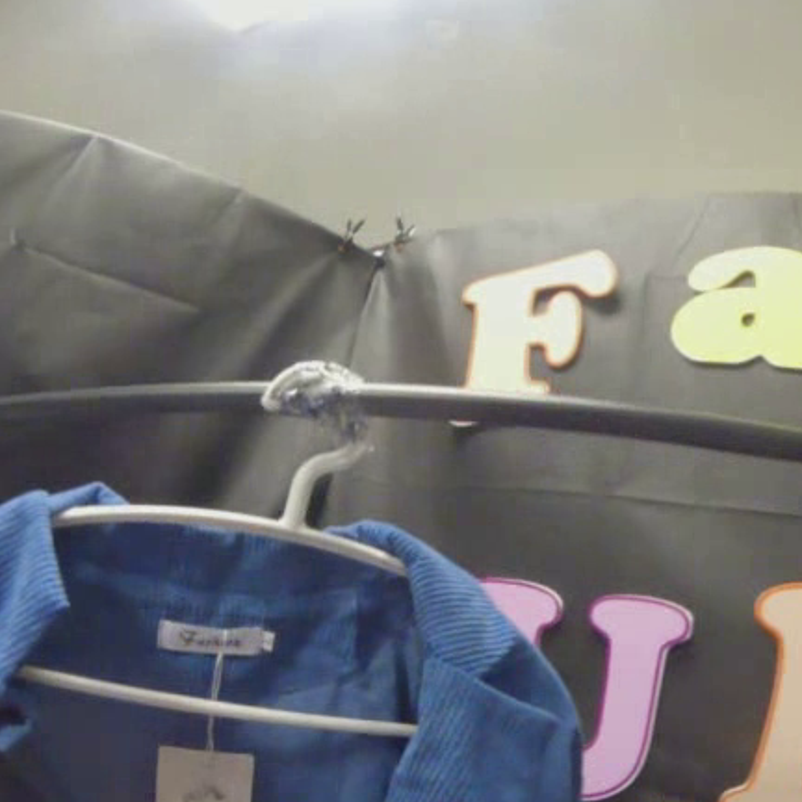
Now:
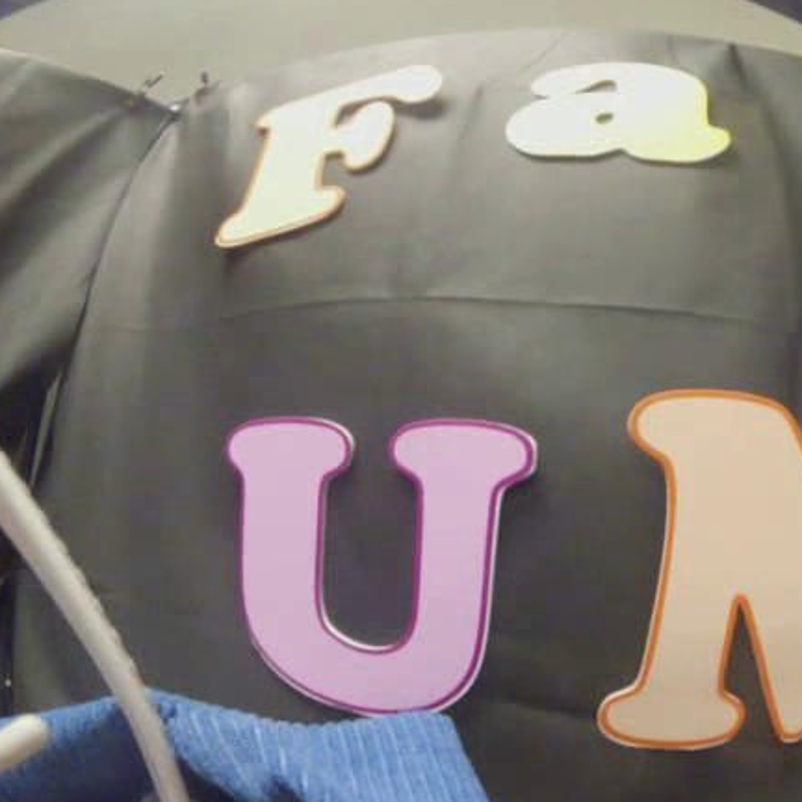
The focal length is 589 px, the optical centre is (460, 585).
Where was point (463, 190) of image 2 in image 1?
[641, 394]
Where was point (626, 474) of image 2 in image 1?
[752, 640]
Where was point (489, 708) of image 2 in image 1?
[643, 796]
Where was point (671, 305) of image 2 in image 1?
[792, 507]
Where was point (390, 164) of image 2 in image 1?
[583, 362]
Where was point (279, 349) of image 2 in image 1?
[506, 524]
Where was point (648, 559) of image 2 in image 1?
[763, 699]
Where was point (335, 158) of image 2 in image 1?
[538, 350]
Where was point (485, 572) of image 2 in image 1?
[652, 703]
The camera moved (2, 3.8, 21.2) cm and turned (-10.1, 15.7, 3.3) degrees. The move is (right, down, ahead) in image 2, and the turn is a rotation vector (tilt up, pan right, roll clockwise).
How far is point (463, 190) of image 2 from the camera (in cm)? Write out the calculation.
Same point in image 1: (641, 394)
Lens distortion: too large to triangulate
Estimated depth ≈ 46.2 cm
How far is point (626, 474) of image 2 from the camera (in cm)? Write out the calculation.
Same point in image 1: (752, 640)
Lens distortion: too large to triangulate
Estimated depth ≈ 42.0 cm
